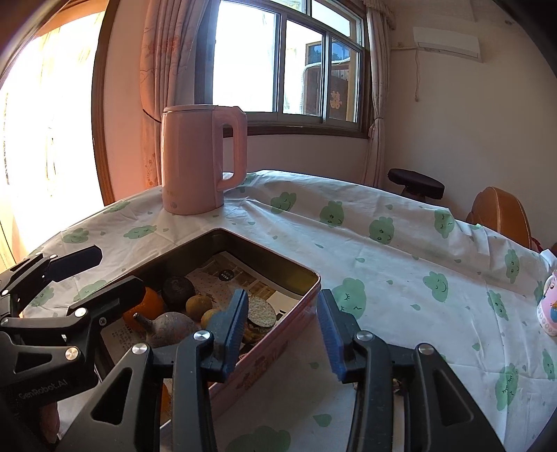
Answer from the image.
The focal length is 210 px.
**Question:** Please give distance of point (243, 115) from point (332, 160).
a. 702.5 centimeters b. 157.9 centimeters c. 333.0 centimeters
**Answer:** b

**Question:** Please give distance of point (206, 115) from point (291, 320).
a. 112.6 centimeters b. 62.8 centimeters c. 201.9 centimeters d. 35.0 centimeters
**Answer:** d

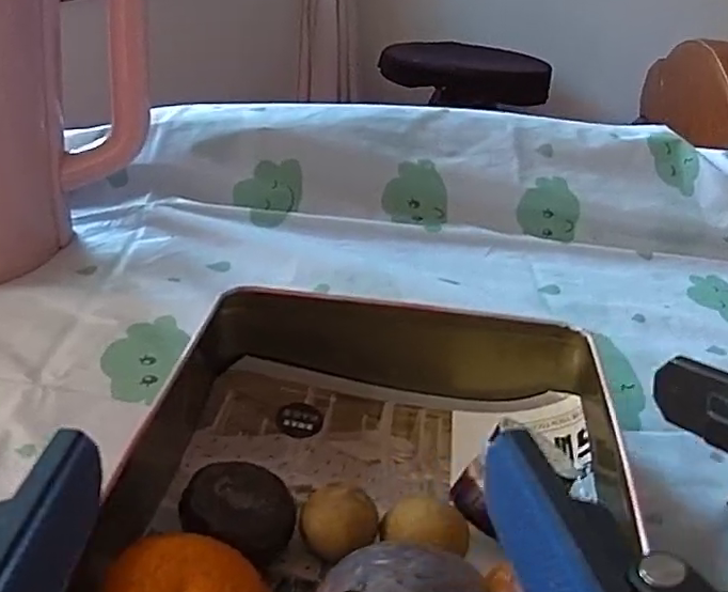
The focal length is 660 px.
**Question:** Please give distance of point (500, 496) from point (98, 221).
a. 21.2 centimeters b. 35.6 centimeters c. 12.6 centimeters d. 60.0 centimeters
**Answer:** b

**Question:** Please give distance of point (540, 394) from point (513, 229).
a. 9.3 centimeters b. 18.6 centimeters
**Answer:** b

